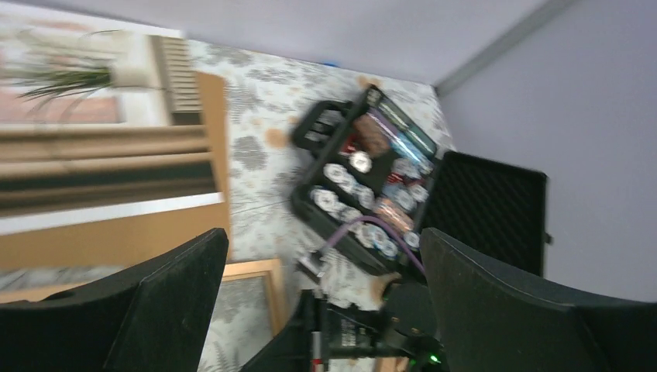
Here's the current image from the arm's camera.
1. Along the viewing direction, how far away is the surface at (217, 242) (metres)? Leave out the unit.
0.134
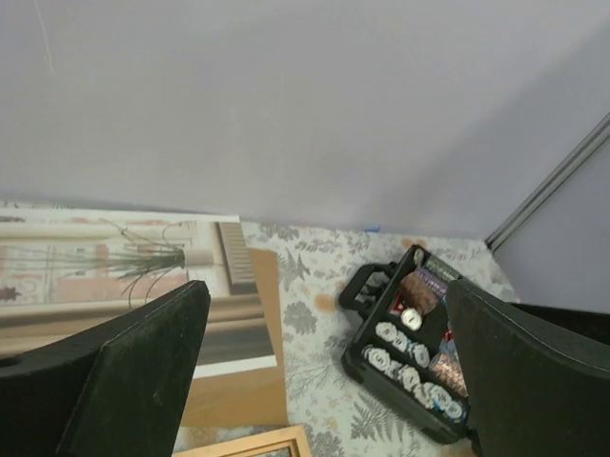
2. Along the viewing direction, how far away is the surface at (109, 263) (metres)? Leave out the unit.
0.623
